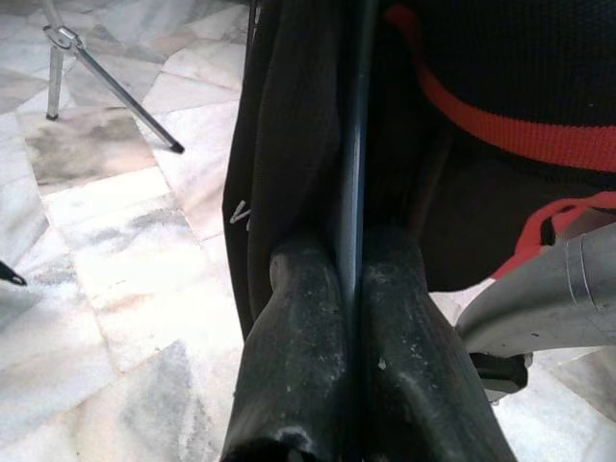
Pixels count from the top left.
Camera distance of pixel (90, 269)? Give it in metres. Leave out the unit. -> 0.883
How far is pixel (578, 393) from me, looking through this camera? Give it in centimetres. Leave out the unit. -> 77.3
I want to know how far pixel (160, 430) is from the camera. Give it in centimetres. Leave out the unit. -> 70.6
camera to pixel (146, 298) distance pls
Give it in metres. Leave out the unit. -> 0.846
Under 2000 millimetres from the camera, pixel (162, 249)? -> Yep.
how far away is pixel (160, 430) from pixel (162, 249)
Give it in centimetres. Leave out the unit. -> 39.2
